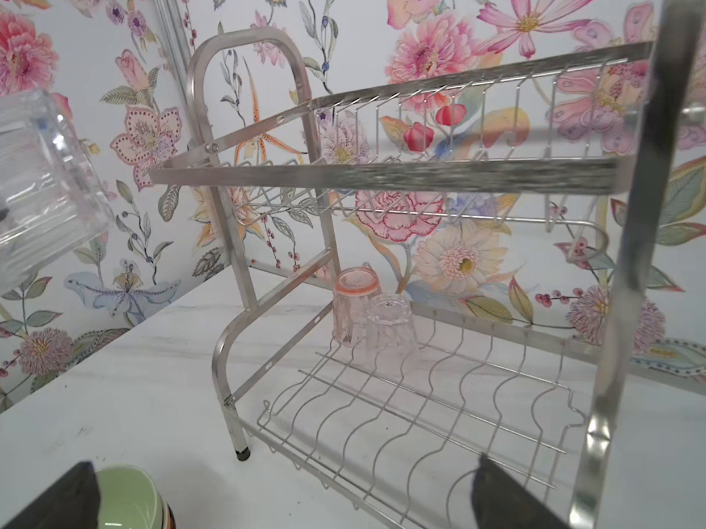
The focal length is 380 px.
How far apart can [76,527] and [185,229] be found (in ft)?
2.73

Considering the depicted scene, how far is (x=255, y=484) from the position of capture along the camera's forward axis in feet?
1.34

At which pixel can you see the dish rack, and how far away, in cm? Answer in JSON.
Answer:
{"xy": [399, 174], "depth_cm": 17.1}

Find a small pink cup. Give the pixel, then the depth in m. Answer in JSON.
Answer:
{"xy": [353, 301], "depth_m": 0.483}

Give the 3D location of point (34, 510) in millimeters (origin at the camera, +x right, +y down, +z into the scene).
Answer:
(-63, 46, 65)

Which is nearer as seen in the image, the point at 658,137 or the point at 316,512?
the point at 658,137

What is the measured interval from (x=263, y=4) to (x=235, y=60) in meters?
0.12

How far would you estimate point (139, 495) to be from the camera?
0.32 m

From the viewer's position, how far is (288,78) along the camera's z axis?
2.139 feet

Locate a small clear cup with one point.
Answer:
[391,326]

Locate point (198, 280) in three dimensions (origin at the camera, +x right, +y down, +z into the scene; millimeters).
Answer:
(-381, 37, 881)

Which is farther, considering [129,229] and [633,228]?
[129,229]

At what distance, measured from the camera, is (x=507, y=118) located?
1.687ft

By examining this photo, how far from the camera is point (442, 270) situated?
649mm

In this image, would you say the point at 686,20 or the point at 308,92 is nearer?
the point at 686,20

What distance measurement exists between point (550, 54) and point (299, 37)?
0.35m

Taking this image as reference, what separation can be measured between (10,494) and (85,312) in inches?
13.29

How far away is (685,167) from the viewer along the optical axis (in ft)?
1.49

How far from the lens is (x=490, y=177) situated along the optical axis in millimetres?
154

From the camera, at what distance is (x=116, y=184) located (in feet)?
2.24
